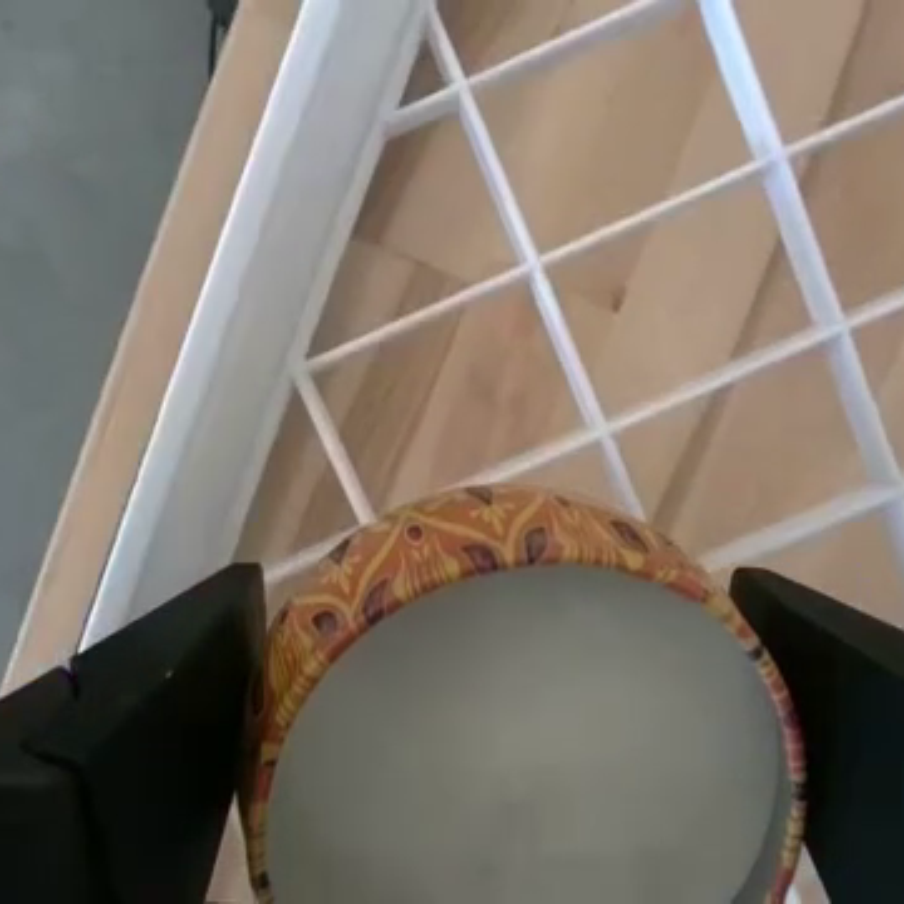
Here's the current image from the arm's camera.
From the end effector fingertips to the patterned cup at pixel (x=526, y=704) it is 34 mm.
